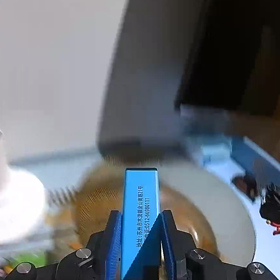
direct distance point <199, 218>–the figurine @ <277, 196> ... 196 mm
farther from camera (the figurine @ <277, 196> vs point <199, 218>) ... point <199, 218>
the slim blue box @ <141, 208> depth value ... 115 mm
